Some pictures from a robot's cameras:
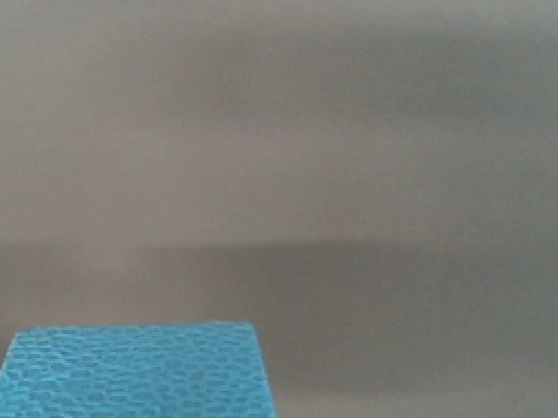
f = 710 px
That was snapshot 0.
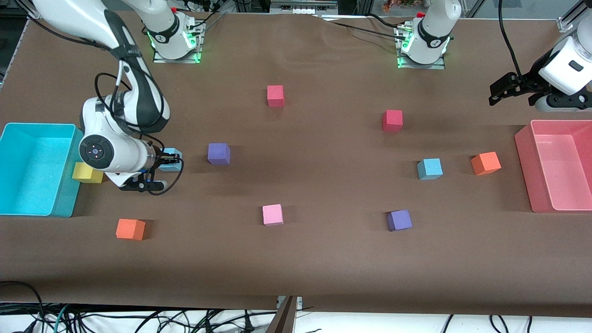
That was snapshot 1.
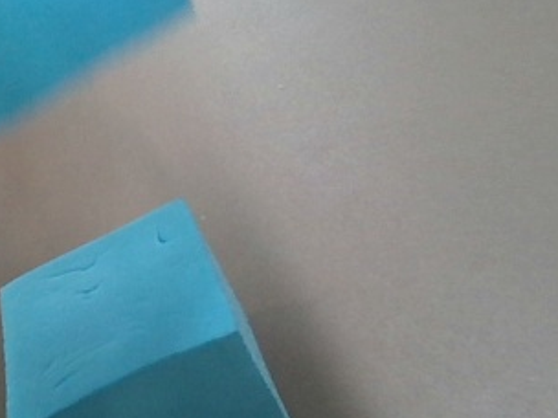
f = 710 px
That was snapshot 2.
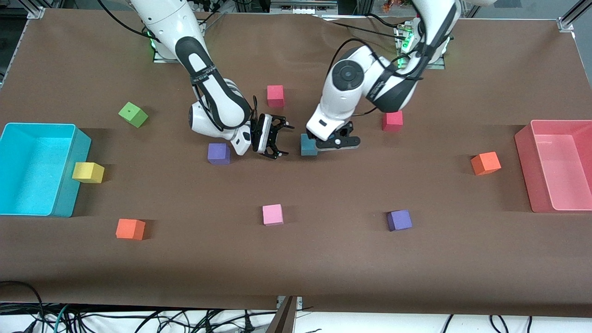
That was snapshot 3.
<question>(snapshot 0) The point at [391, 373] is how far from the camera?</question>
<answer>0.33 metres</answer>
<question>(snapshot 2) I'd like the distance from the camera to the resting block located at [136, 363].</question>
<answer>0.17 metres</answer>
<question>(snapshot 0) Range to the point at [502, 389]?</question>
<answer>0.34 metres</answer>
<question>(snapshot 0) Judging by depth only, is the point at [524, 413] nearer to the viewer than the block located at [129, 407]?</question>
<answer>no</answer>
